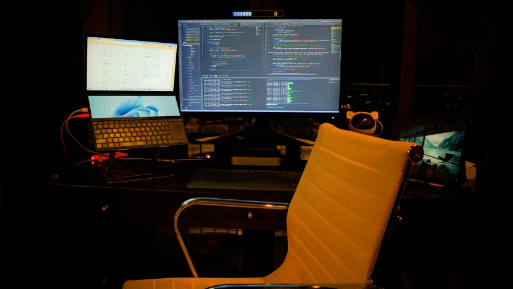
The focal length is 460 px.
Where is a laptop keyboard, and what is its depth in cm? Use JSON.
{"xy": [138, 133], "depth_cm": 161.5}
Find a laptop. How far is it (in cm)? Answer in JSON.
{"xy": [135, 121], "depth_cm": 163.1}
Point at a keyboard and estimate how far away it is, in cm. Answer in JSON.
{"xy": [245, 179], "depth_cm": 149.5}
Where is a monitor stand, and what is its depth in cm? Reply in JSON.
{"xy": [254, 133], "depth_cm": 183.5}
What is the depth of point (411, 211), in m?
1.398
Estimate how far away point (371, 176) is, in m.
1.059
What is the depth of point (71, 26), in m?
1.827
